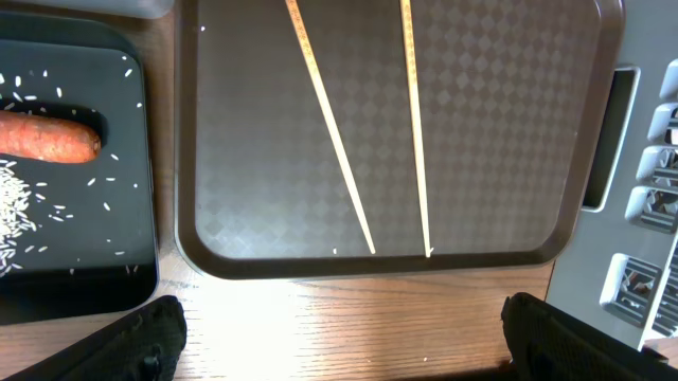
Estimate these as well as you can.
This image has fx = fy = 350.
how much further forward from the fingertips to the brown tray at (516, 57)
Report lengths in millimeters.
280

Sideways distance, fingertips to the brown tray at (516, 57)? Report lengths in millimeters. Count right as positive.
+167

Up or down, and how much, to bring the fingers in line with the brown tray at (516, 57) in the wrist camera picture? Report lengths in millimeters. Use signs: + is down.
-43

